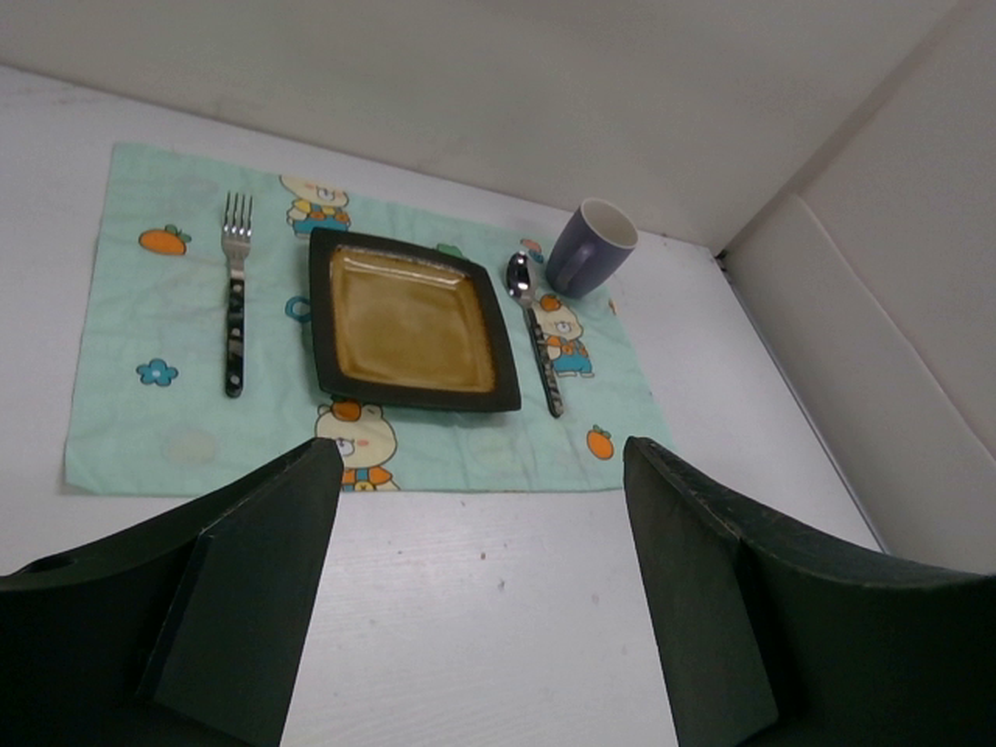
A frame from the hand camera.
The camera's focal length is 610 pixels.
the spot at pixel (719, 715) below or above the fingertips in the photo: below
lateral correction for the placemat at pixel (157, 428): left
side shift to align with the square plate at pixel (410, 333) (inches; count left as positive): +3.2
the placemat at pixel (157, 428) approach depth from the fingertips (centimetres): 16.4
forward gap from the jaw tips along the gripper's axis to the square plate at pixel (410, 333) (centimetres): 32.4
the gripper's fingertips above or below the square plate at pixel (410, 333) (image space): below
